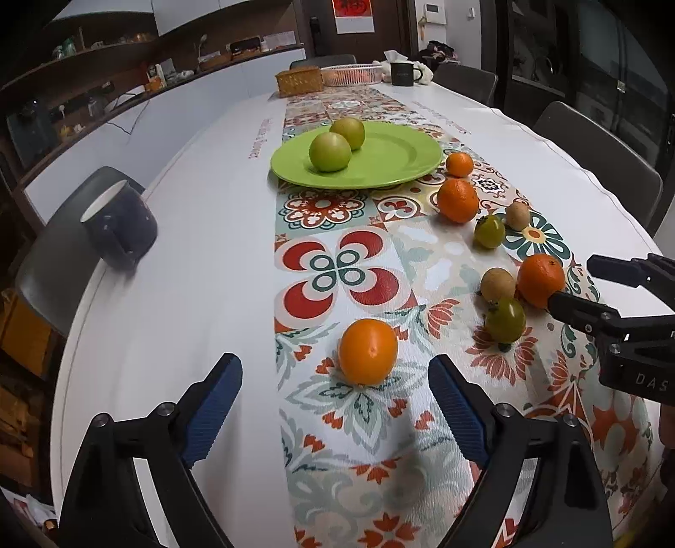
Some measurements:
Q: Printed on a clear overhead transparency and flipped over, which side of the dark blue mug would the lone orange at (368,351) show up on, right or left?
A: Left
Q: The gripper is over the large orange at (541,280) and must go to the dark blue mug. Which way across the image should it move, left or right?
A: Left
Q: In a right-to-left scan of the image, is the large orange at (541,280) met after or before the midpoint?
A: Before
Q: If the camera's view of one object were obstructed by the other after lining them up, which would be getting obstructed, the dark blue mug or the lone orange at (368,351)?
A: The dark blue mug
Q: If the camera's view of one object were obstructed by the other after lining them up, which would be getting obstructed, the large orange at (541,280) or the dark blue mug?
A: The dark blue mug
